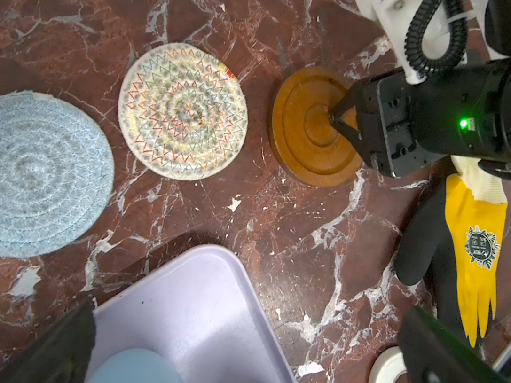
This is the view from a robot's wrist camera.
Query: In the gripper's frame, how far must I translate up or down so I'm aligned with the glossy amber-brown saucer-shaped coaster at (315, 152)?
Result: Down by 2.1 inches.
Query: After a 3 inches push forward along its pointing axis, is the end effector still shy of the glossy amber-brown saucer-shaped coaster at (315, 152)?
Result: Yes.
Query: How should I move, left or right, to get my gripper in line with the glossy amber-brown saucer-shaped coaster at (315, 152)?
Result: Right.
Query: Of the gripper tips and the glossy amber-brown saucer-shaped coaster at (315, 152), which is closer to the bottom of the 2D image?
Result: The gripper tips.
